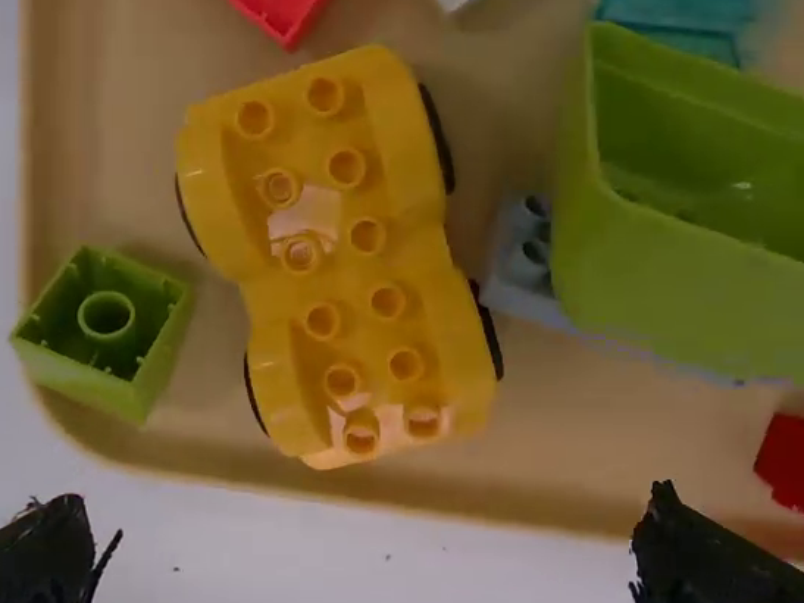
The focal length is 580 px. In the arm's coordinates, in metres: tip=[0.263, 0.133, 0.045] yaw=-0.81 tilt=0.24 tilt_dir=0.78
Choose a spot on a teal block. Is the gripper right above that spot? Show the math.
Teal block: pixel (682, 0)
Going straight down, the gripper lands at: (362, 433)
Gap right in the picture ≈ 0.075 m
Gap up in the picture ≈ 0.097 m
Picture right, in the arm's axes = (cos(yaw), sin(yaw)) = (cos(-0.81), sin(-0.81)) = (0.689, -0.724)
Picture up, in the arm's axes = (-sin(yaw), cos(yaw)) = (0.724, 0.689)
Move = gap right × picture right + gap up × picture up = 0.075 × (0.689, -0.724) + 0.097 × (0.724, 0.689) = (0.122, 0.013) m
Target = tip + move = (0.263, 0.133) + (0.122, 0.013) = (0.385, 0.146) m
Length of the move = √(0.122² + 0.013²) = 0.123 m
Lined up (within 0.02 m)? 0.123 ≥ 0.02, so no
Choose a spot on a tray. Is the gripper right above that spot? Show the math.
Tray: pixel (568, 441)
Going straight down, the gripper lands at: (362, 433)
Gap right in the picture ≈ 0.061 m
Gap up in the picture ≈ -0.020 m
Picture right, in the arm's axes = (cos(yaw), sin(yaw)) = (cos(-0.81), sin(-0.81)) = (0.689, -0.724)
Picture up, in the arm's axes = (-sin(yaw), cos(yaw)) = (0.724, 0.689)
Move = gap right × picture right + gap up × picture up = 0.061 × (0.689, -0.724) + (-0.020) × (0.724, 0.689) = (0.028, -0.058) m
Target = tip + move = (0.263, 0.133) + (0.028, -0.058) = (0.291, 0.075) m
Length of the move = √(0.028² + (-0.058)²) = 0.064 m
Lined up (within 0.02 m)? 0.064 ≥ 0.02, so no
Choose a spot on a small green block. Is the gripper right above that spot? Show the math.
Small green block: pixel (106, 333)
Going straight down, the gripper lands at: (362, 433)
Gap right in the picture ≈ -0.068 m
Gap up in the picture ≈ 0.018 m
Picture right, in the arm's axes = (cos(yaw), sin(yaw)) = (cos(-0.81), sin(-0.81)) = (0.689, -0.724)
Picture up, in the arm's axes = (-sin(yaw), cos(yaw)) = (0.724, 0.689)
Move = gap right × picture right + gap up × picture up = -0.068 × (0.689, -0.724) + 0.018 × (0.724, 0.689) = (-0.034, 0.062) m
Target = tip + move = (0.263, 0.133) + (-0.034, 0.062) = (0.229, 0.195) m
Length of the move = √((-0.034)² + 0.062²) = 0.071 m
Lined up (within 0.02 m)? 0.071 ≥ 0.02, so no
